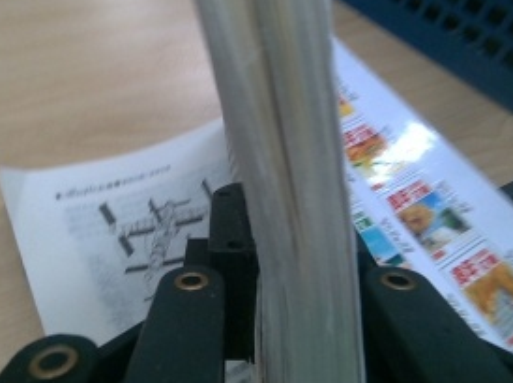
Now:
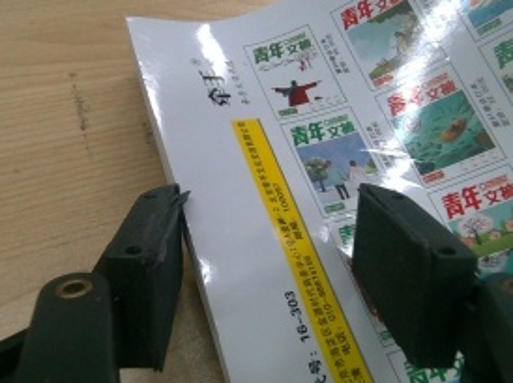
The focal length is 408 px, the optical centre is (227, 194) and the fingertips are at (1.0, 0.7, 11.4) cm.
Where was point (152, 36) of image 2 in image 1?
[22, 187]
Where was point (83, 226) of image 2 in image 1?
out of view
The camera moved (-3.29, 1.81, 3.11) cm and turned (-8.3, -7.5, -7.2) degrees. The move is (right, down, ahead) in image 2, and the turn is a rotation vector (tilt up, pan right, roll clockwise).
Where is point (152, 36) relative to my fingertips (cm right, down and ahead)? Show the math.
In image 1: (22, 187)
Lens distortion: small
Corrected for the turn = (22, 187) rotated by (8.3, 7.5, 7.2) degrees = (88, 108)
Shift in y = 108 − 36 = 72 px
Pixels from centre = 108 − 194 = -86 px
Depth = (focal length × move down − pixels from centre × move ahead) / shift = (408 × 1.81 − (-86) × 3.11) / 72 = (738.48 − (-267.46)) / 72 = 1005.94 / 72 = 14.0 cm
Right of the camera = (x − centre x) × depth / focal length = (152 − 227) × 14.0 / 408 = -2.6 cm
Down from the camera = (y − centre y) × depth / focal length = (36 − 194) × 14.0 / 408 = -5.4 cm
Offset = (right, down, depth) − fingertips = (-2.6, -5.4, 14.0) − (1.0, 0.7, 11.4) = (-3.6, -6.1, 2.6) cm
Between the fingers? no
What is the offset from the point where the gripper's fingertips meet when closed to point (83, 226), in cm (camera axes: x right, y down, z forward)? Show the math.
In image 1: out of view, so can't triangulate
Estimated depth ≈ 12.7 cm
Right of the camera = (x − centre x) × depth / focal length = (83 − 227) × 12.7 / 408 = -4.5 cm
Down from the camera = (y − centre y) × depth / focal length = (226 − 194) × 12.7 / 408 = 1.0 cm
Offset = (right, down, depth) − fingertips = (-4.5, 1.0, 12.7) − (1.0, 0.7, 11.4) = (-5.5, 0.3, 1.3) cm
Between the fingers? no
